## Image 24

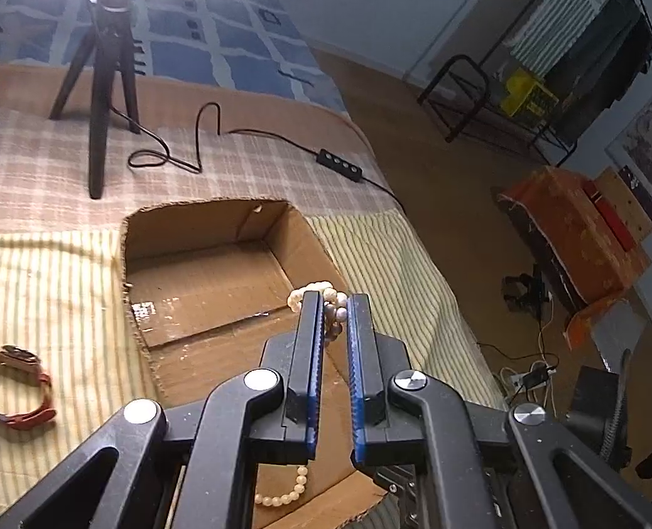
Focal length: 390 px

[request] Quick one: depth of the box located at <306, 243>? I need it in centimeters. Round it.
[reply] 36 centimeters.
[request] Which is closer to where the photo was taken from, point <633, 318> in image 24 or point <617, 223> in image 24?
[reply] Point <617, 223> in image 24.
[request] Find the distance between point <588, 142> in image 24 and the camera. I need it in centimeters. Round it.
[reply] 262 centimeters.
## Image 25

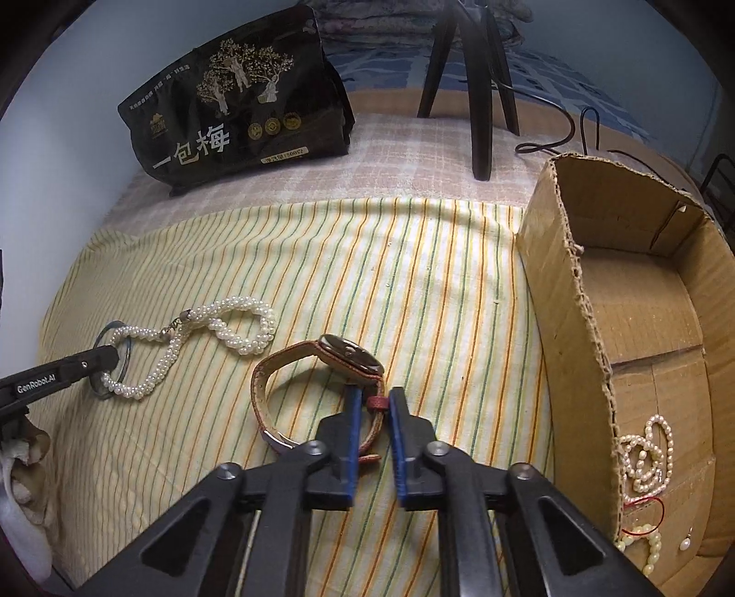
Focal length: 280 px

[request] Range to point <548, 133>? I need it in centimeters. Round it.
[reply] 22 centimeters.
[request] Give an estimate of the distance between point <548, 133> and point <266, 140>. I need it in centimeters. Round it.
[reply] 30 centimeters.
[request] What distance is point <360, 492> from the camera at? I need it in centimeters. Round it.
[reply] 11 centimeters.
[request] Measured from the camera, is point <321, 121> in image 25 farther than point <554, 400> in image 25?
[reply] Yes.
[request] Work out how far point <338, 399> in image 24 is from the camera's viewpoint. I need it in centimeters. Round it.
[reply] 33 centimeters.
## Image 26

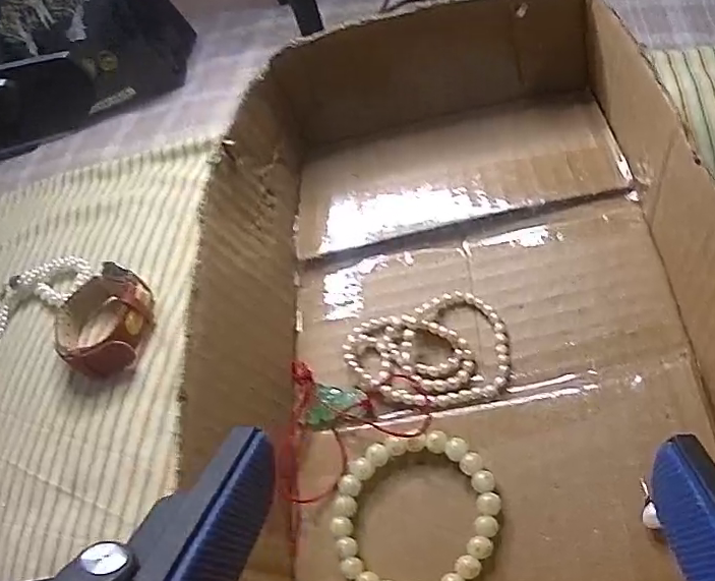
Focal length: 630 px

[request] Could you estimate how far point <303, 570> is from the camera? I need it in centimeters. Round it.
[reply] 21 centimeters.
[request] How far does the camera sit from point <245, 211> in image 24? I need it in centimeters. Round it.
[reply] 34 centimeters.
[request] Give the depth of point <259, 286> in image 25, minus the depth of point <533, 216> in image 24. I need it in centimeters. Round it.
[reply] -138 centimeters.
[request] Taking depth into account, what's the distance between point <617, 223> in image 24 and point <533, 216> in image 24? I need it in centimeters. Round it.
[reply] 48 centimeters.
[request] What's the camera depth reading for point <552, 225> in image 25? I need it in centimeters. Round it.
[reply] 9 centimeters.
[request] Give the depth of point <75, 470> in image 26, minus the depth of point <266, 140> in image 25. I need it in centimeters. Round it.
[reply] 7 centimeters.
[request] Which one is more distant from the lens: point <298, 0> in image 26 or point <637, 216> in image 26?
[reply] Point <298, 0> in image 26.
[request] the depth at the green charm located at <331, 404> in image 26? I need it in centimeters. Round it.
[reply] 24 centimeters.
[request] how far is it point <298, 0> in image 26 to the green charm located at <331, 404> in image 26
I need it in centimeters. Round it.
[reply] 27 centimeters.
